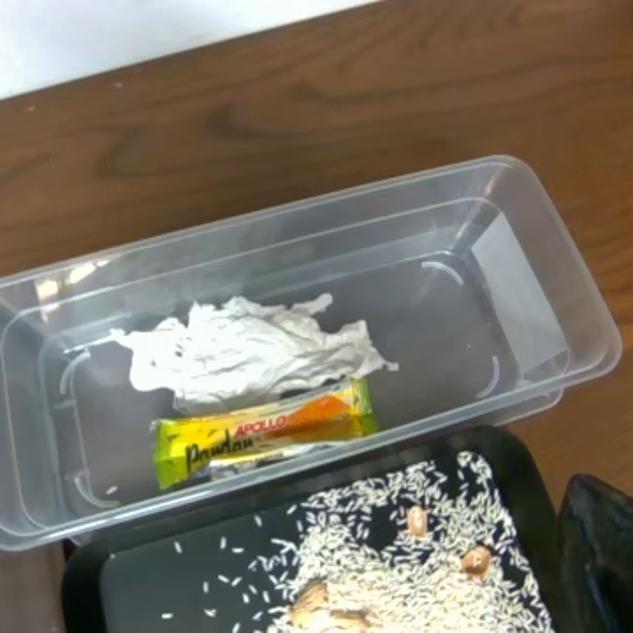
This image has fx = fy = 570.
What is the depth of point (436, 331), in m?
0.39
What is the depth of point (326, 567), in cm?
34.2
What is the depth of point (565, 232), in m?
0.31
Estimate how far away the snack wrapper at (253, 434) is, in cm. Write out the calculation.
True size ≈ 13.5 cm
Edges: (154, 456), (371, 409)
Size in the image = √((371 − 154)² + (456 − 409)²) = 222 px
Distance from the camera = focal length × true size ÷ size in the image = 570 × 13.5 ÷ 222 = 34.7 cm
